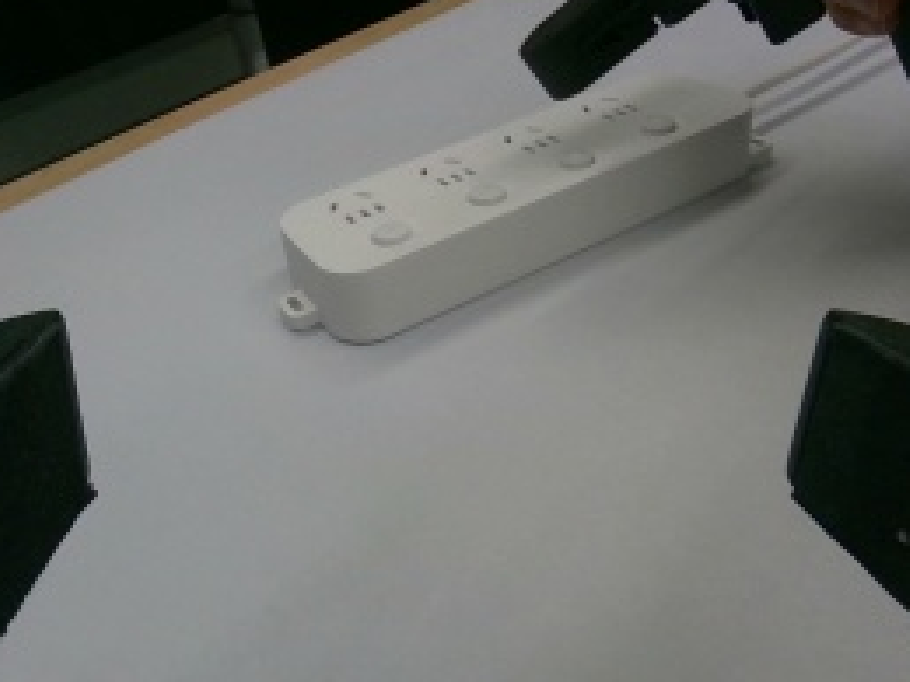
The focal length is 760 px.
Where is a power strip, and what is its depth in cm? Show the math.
Pixel: (516, 201)
Edges: (288, 291), (752, 112)
Apparent size = √((752 - 288)² + (291 - 112)²) = 497 px
True size ≈ 20.5 cm
Distance = focal length × true size / apparent size = 760 × 20.5 / 497 = 31.3 cm
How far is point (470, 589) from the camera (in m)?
0.20
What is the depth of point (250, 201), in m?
0.40
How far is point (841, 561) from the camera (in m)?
0.18
